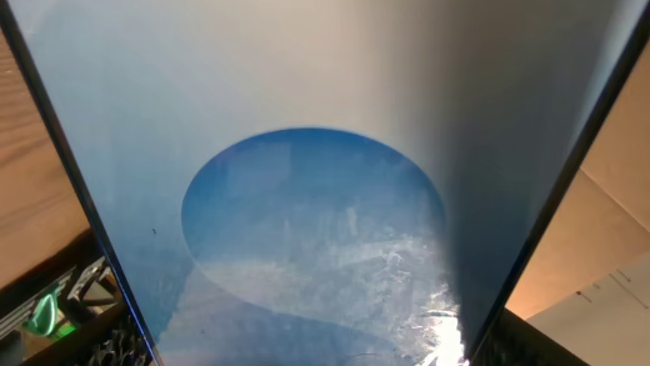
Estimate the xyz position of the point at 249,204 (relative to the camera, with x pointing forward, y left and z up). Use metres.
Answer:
(0.065, 0.012, -0.003)

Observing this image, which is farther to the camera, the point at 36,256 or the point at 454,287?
the point at 36,256

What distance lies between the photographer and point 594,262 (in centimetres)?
89.3

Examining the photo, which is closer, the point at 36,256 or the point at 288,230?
the point at 288,230

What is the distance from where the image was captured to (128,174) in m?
0.063

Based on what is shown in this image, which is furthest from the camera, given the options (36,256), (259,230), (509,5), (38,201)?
(36,256)

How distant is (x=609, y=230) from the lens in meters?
0.859

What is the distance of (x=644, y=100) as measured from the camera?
29.64 inches

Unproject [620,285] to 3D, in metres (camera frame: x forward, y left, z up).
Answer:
(2.945, -2.124, -0.737)

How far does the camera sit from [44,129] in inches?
8.46

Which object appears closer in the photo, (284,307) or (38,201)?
(284,307)

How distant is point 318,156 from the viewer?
0.061 m

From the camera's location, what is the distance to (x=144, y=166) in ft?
0.203

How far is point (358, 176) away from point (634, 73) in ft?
2.959

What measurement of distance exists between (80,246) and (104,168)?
1.340 feet

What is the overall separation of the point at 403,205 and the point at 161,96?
0.039m

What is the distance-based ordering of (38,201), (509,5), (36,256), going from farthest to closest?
(36,256), (38,201), (509,5)

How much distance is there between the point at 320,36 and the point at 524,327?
0.216ft

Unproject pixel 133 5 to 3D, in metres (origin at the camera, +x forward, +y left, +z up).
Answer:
(0.049, 0.024, 0.022)

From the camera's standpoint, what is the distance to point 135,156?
6.1 cm

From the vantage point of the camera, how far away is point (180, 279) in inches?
2.91

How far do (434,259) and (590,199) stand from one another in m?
0.943

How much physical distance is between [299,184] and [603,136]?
92.1 cm
